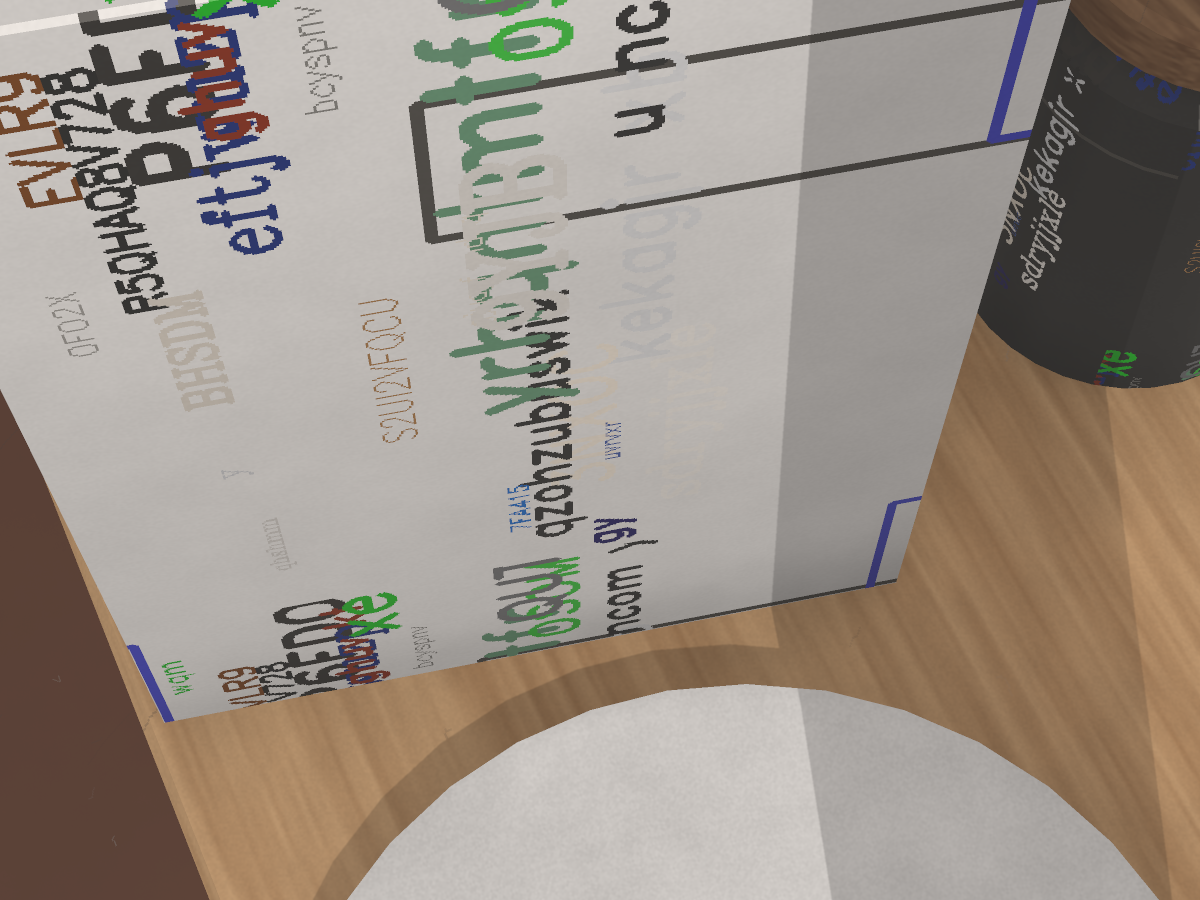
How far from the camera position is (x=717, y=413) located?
39.2 cm

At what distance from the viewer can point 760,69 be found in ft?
1.00

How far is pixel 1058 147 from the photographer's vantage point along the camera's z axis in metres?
0.43

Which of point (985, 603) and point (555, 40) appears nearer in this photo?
point (555, 40)

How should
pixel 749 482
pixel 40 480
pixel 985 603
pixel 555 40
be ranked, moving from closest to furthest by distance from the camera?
pixel 555 40
pixel 749 482
pixel 985 603
pixel 40 480

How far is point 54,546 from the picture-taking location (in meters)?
1.17

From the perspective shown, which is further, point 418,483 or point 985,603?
point 985,603

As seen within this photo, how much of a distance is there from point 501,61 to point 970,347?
235 mm

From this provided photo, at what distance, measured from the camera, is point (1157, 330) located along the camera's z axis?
0.47m

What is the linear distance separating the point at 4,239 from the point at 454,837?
17.5 centimetres

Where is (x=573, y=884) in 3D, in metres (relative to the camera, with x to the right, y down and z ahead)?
(-0.005, 0.082, 0.443)

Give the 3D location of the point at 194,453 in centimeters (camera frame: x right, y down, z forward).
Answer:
(-6.4, 0.1, 36.7)

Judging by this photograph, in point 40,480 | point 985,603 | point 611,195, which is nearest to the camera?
point 611,195

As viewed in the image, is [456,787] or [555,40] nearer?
[555,40]

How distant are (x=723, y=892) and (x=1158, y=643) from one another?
0.343ft

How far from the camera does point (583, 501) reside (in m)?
0.41

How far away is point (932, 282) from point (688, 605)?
0.12m

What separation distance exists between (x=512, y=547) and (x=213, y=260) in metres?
0.12

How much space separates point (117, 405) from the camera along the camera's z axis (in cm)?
34.8

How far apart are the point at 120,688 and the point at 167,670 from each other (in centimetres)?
71.3

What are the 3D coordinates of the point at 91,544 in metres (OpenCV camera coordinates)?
(-0.084, 0.016, 0.388)

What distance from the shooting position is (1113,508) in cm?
48.8

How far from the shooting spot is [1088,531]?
486 millimetres
